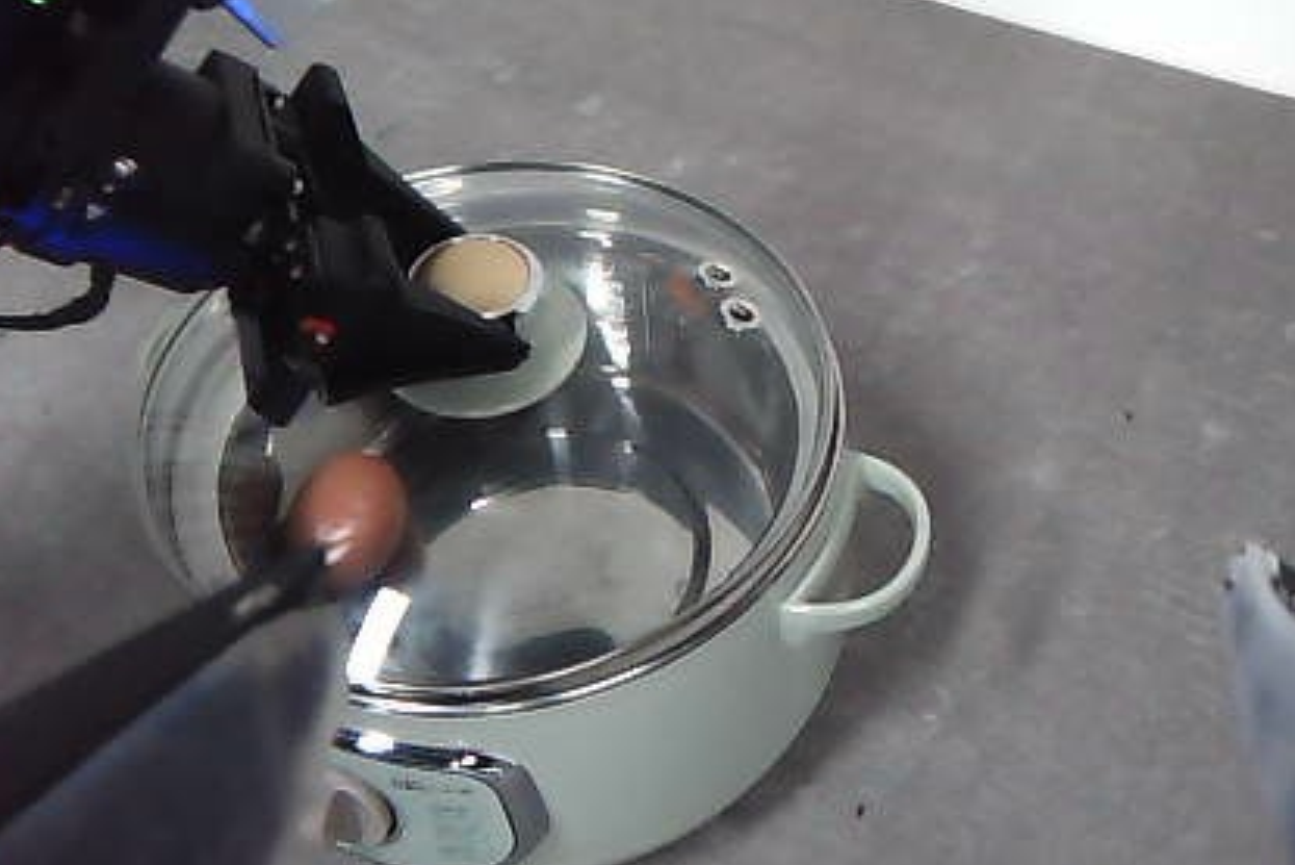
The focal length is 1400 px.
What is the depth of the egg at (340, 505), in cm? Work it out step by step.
Physical size ~ 4.3 cm
Edges: (310, 477), (392, 554)
Size in pixels = sqrt((392 - 310)**2 + (554 - 477)**2) = 112 px
Depth = focal length * physical size / size in pixels = 1400 * 4.3 / 112 = 53.8 cm
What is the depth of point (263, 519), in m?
0.522
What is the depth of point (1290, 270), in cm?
74.2
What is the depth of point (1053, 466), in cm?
65.4
